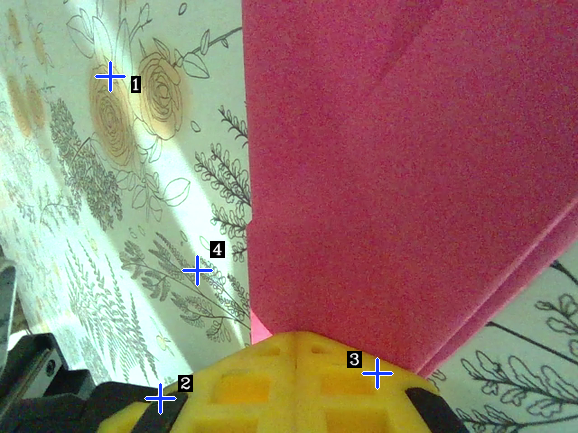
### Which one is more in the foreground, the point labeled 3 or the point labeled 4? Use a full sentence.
When the point labeled 3 and the point labeled 4 are compared by distance to the camera, the closer is the point labeled 3.

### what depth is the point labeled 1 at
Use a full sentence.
The point labeled 1 sits 12.9cm from the camera.

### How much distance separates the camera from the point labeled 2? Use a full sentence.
Seen from the camera, the point labeled 2 lies at a depth of 6.1cm.

